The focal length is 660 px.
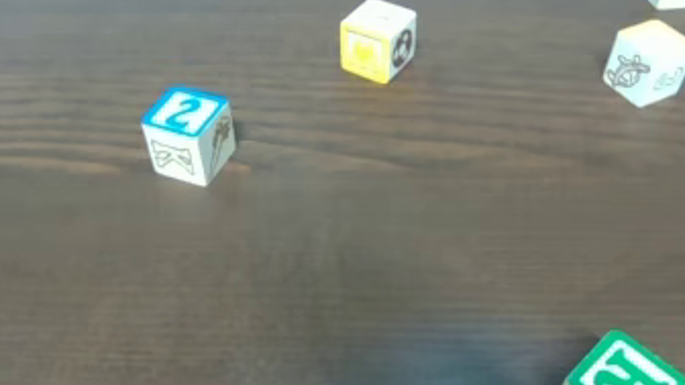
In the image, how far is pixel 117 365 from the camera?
0.795ft

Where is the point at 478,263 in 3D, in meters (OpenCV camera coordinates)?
(0.057, 0.030, 0.275)

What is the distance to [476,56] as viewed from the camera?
15.01 inches

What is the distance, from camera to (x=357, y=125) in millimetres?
339

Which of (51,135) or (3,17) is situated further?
(3,17)

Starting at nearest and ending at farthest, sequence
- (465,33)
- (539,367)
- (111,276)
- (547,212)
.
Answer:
(539,367)
(111,276)
(547,212)
(465,33)

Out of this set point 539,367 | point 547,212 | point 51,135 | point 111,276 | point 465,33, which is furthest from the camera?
point 465,33

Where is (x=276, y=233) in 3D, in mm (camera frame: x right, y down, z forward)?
(-28, 18, 288)

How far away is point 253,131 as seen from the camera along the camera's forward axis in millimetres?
335

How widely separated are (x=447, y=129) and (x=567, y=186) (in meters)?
0.07

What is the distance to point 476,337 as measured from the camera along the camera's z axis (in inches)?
9.85

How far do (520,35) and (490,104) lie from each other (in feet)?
0.24

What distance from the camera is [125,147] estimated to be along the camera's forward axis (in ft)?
1.07

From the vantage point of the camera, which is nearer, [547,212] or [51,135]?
[547,212]

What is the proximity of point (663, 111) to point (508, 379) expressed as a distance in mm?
190

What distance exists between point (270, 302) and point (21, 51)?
0.766 feet

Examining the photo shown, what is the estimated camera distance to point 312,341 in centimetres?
24.9

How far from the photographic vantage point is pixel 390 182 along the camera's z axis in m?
0.31

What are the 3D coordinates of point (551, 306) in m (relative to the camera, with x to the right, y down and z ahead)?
(0.083, 0.045, 0.260)

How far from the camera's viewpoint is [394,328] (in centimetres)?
25.3

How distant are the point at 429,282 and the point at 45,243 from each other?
0.538 feet

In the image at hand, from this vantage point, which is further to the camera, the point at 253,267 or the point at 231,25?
the point at 231,25

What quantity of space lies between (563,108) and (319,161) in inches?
5.27
